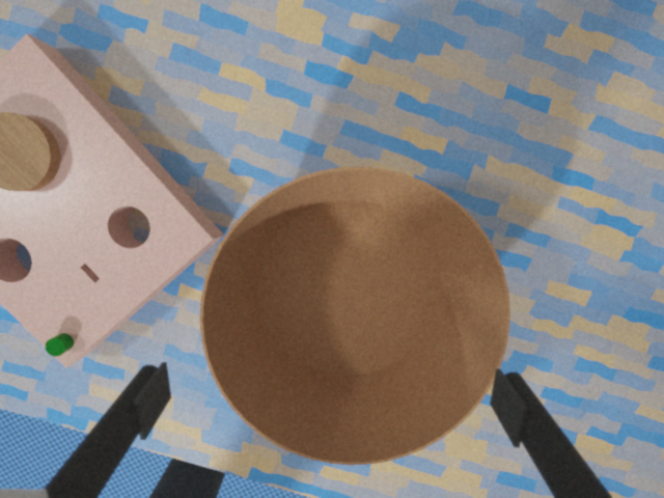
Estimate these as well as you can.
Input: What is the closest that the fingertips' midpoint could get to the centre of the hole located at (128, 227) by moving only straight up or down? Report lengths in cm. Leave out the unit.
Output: 12
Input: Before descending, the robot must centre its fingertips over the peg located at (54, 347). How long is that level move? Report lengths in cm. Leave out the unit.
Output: 17
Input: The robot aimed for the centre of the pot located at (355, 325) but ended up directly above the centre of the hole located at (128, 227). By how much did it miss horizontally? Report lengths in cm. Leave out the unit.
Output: 14
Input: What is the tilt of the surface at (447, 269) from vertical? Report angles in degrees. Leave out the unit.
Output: 16
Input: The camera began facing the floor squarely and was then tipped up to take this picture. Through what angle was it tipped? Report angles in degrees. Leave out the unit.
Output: 9
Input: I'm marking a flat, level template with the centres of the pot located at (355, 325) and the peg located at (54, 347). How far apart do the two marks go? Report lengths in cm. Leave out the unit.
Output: 18
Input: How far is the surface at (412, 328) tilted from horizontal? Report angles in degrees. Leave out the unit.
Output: 0
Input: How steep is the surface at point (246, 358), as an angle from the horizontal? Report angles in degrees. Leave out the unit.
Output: 77
